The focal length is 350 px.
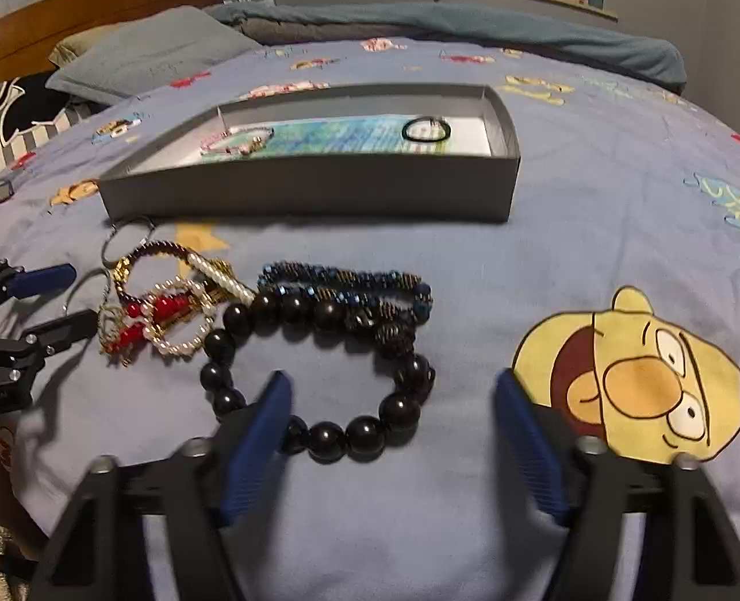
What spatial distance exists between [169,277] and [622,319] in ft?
0.748

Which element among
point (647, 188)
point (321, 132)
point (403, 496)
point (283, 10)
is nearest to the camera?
point (403, 496)

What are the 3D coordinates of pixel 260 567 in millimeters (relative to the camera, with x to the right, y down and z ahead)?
(-39, 92, 92)

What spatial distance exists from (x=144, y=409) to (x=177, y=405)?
0.81 inches

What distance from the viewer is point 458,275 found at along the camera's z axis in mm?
144

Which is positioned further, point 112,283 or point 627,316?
point 112,283

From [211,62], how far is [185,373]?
1.054 meters

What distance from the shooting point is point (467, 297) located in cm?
13.8

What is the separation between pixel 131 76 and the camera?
60.2 centimetres

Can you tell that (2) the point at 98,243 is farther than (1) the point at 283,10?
No

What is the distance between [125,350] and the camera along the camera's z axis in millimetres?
159

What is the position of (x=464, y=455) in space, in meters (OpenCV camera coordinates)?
(0.032, 0.054, 0.112)

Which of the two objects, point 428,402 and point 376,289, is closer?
point 428,402

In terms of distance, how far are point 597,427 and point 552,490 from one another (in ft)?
0.193

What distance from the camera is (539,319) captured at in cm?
12.7

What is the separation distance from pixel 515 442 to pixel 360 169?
133mm

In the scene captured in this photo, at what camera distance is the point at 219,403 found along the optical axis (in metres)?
0.132

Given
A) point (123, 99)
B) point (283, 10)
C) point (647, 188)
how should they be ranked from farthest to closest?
point (283, 10), point (123, 99), point (647, 188)

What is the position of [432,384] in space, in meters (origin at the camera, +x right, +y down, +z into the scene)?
(0.022, 0.030, 0.123)

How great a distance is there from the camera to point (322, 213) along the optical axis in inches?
7.21

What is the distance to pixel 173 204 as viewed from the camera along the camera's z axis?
0.199m

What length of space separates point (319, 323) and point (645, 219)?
0.196 m

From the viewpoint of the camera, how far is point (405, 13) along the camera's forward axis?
2.939 feet
